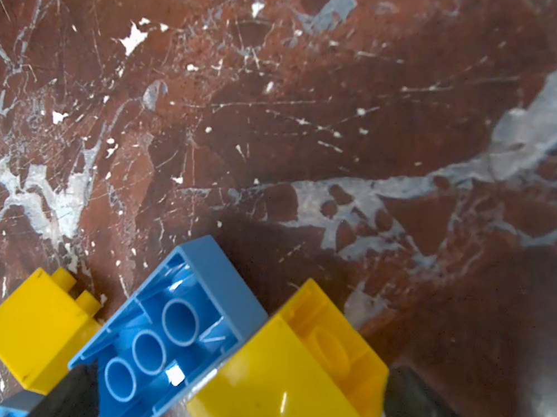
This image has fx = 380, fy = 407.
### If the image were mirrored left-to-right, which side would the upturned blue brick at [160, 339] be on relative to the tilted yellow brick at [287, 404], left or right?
Right

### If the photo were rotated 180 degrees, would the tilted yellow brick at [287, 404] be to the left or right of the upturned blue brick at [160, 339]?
Left

